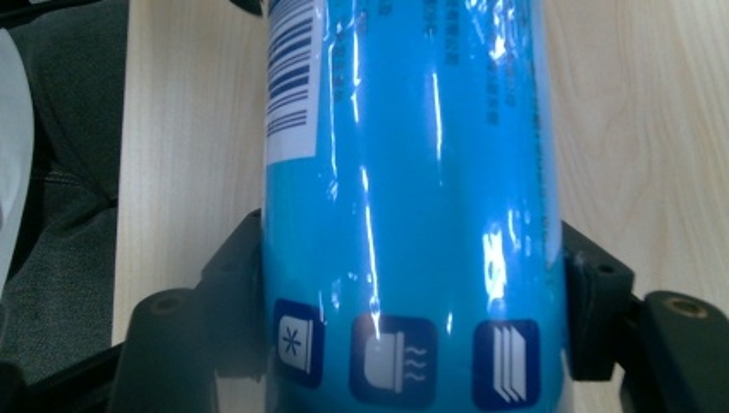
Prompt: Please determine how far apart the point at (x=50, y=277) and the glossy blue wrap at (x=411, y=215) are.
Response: 28.2 centimetres

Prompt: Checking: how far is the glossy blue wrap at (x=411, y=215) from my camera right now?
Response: 6.0 centimetres

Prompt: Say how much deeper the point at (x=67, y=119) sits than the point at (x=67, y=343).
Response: 6.2 centimetres

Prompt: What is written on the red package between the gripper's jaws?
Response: The package between the jaws is blue, not red.

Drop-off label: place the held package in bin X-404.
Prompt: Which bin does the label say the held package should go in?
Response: The held package should go in bin X-404.

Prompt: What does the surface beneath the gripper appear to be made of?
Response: Light wood or wood-effect laminate

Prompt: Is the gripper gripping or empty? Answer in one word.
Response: Gripping

